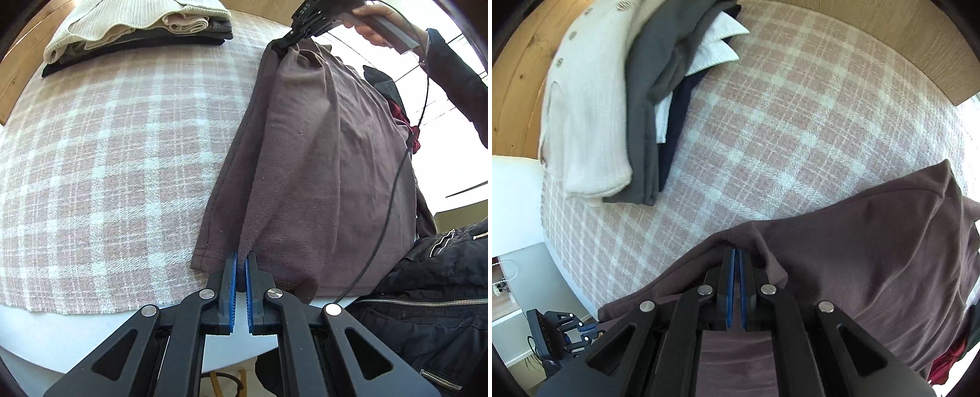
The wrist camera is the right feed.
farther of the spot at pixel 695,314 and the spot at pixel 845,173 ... spot at pixel 845,173
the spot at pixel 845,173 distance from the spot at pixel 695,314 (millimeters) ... 147
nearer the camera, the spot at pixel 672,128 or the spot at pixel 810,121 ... spot at pixel 810,121
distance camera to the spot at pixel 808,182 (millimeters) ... 146
